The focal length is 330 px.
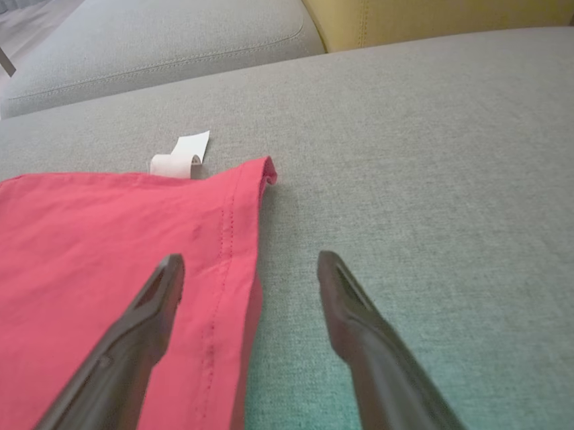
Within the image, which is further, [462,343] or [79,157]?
[79,157]

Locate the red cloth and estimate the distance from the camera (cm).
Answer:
(16, 249), 17.2 cm

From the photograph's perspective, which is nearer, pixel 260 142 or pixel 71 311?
pixel 71 311

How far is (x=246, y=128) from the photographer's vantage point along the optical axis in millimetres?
245

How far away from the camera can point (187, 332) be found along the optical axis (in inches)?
4.89

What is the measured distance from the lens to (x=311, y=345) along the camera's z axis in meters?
0.135

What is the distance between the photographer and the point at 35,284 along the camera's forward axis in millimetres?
155

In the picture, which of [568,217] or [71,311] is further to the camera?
[568,217]

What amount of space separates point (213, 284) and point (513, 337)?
0.397 feet

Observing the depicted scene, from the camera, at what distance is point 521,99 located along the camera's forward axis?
9.71 inches

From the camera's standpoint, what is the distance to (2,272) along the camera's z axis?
0.532 ft

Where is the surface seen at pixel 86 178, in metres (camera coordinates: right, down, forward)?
(-0.129, -0.024, 0.200)

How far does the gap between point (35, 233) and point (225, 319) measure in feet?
0.461

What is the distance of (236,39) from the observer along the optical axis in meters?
0.508

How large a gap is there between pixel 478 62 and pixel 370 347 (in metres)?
0.306

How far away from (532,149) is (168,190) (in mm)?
213

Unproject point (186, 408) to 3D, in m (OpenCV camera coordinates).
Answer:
(-0.035, 0.069, 0.109)

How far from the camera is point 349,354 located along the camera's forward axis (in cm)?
7.9
